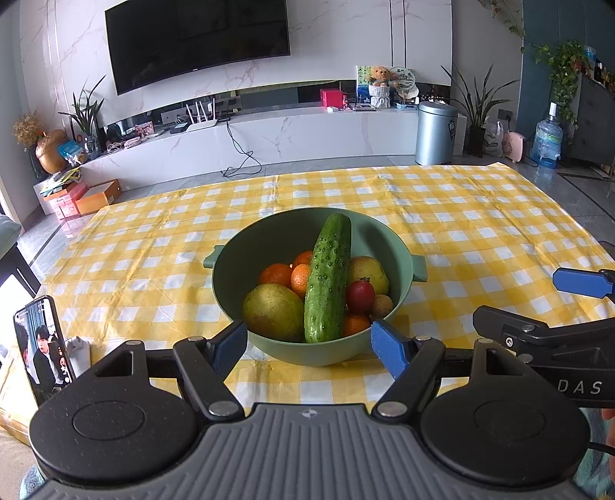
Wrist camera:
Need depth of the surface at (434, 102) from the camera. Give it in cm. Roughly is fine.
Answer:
152 centimeters.
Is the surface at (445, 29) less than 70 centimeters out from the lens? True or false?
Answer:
False.
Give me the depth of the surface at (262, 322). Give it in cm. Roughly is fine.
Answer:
26 centimeters.
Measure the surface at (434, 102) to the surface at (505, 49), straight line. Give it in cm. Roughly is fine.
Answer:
106 centimeters.
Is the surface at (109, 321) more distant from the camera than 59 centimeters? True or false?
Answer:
False.
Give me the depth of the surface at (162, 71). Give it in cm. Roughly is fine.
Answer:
140 centimeters.
